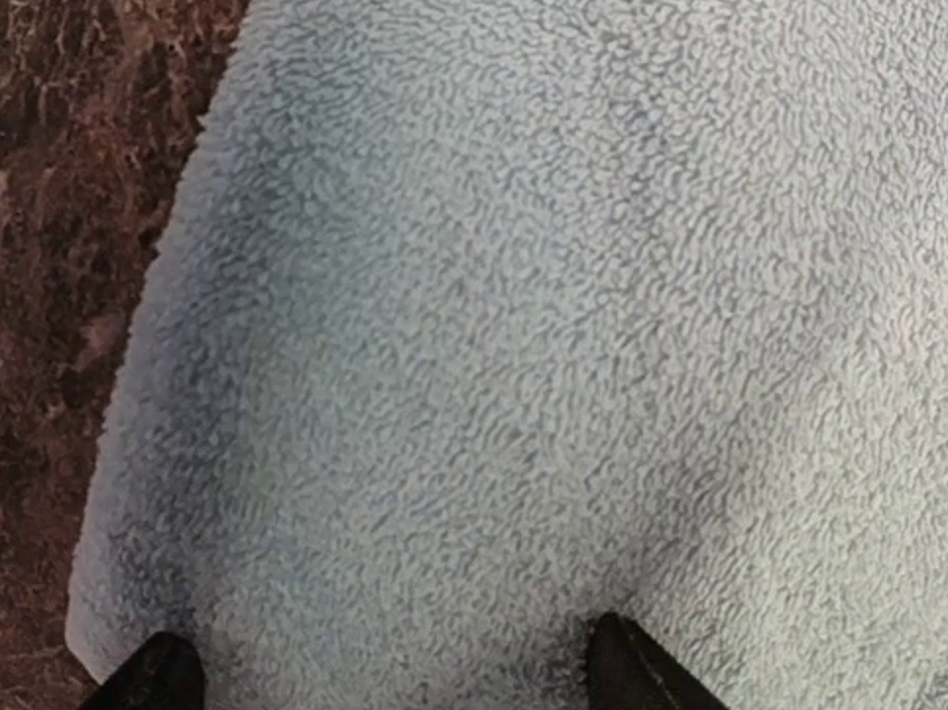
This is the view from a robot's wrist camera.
The towel at (587, 276) is located 63 millimetres from the end effector's fingertips.
